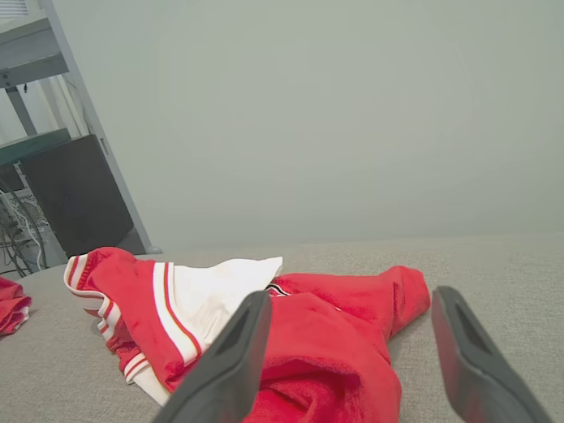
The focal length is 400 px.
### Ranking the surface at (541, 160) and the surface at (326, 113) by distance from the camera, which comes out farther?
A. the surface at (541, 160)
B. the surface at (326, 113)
B

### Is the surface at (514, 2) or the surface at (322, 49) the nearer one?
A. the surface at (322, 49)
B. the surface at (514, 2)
B

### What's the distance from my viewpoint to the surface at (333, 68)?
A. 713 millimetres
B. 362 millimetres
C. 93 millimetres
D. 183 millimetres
A

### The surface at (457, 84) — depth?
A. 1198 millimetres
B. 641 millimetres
B

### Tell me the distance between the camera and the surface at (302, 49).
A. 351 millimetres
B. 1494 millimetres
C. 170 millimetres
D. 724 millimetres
D

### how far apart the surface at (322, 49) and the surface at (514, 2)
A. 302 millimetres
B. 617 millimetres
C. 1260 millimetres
A

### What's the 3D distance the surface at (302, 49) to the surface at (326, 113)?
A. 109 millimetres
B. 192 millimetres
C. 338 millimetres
A

